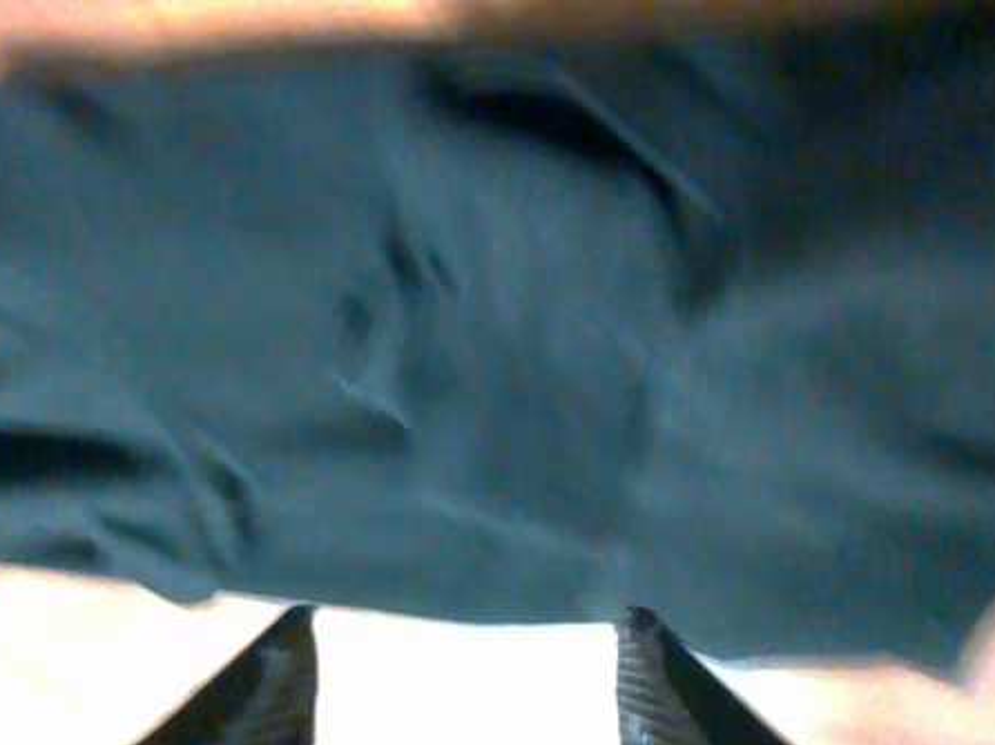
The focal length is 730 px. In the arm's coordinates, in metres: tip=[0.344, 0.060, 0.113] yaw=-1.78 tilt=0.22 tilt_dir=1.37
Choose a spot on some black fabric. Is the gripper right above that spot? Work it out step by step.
Black fabric: at (527, 333)
Spot straight below the gripper: (566, 344)
Error right in the picture ≈ -0.012 m
Error up in the picture ≈ 0.002 m
Picture right, in the arm's axes = (cos(yaw), sin(yaw)) = (cos(-1.78), sin(-1.78)) = (-0.208, -0.978)
Picture up, in the arm's axes = (-sin(yaw), cos(yaw)) = (0.978, -0.208)
Move = error right · picture right + error up · picture up = -0.012 · (-0.208, -0.978) + 0.002 · (0.978, -0.208) = (0.004, 0.011) m
Goal = tip + move = (0.344, 0.060) + (0.004, 0.011) = (0.348, 0.071) m
Distance to move = √(0.004² + 0.011²) = 0.012 m
Lined up (within 0.02 m)? 0.012 < 0.02, so yes
